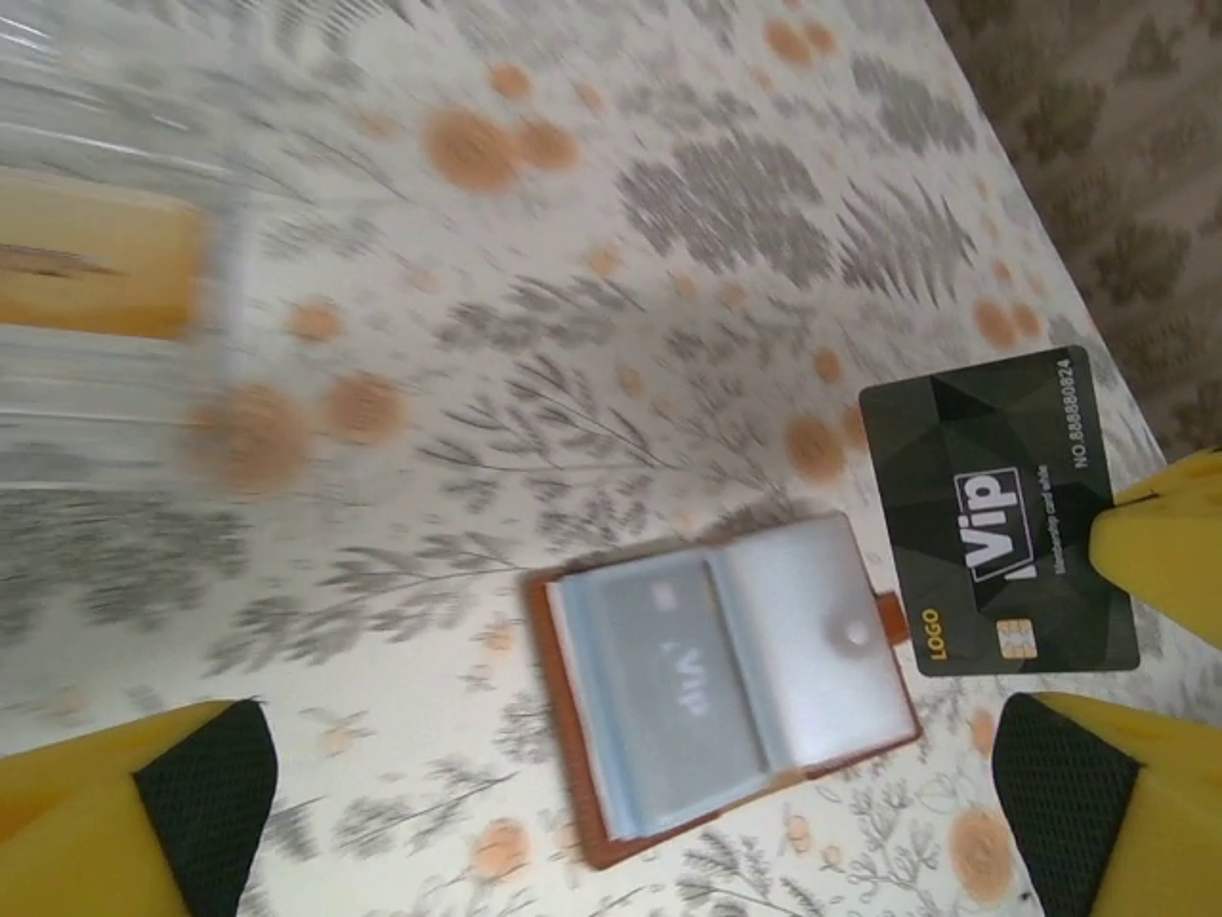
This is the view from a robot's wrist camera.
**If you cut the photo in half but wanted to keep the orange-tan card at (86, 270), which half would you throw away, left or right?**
right

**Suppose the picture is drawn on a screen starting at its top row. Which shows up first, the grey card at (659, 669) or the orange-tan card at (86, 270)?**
the orange-tan card

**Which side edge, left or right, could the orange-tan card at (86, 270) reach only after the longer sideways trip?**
right

